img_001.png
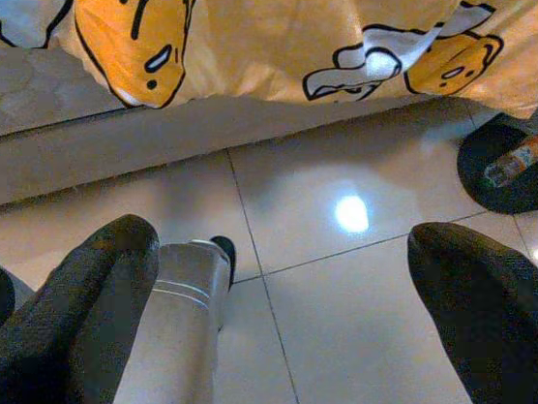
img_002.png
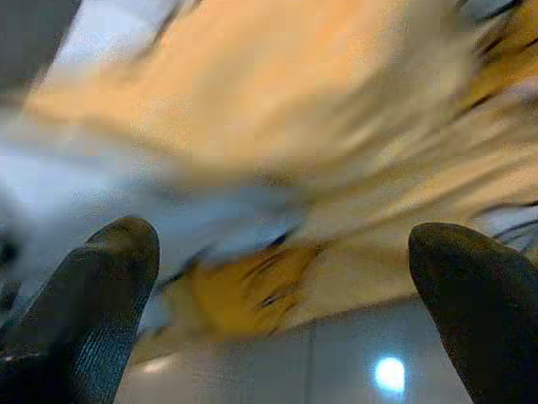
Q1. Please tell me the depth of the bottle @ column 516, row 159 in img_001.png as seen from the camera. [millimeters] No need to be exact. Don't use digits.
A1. seven hundred twenty-one millimetres

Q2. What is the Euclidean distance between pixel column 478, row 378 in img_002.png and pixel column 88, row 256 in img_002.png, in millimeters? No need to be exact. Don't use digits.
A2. eighty millimetres

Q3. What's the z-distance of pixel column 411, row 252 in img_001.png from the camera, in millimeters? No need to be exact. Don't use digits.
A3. one hundred four millimetres

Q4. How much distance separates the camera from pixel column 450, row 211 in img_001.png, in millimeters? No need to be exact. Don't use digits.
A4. seven hundred eighty millimetres

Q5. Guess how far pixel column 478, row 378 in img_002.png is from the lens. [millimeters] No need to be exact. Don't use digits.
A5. seventy-nine millimetres

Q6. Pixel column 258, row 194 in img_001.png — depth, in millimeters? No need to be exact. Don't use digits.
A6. seven hundred forty-four millimetres

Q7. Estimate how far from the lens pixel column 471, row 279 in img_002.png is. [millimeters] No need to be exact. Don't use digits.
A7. seventy-nine millimetres

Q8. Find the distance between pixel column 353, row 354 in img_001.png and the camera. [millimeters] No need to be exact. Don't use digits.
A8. seven hundred ten millimetres

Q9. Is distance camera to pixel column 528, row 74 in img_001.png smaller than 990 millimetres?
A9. yes

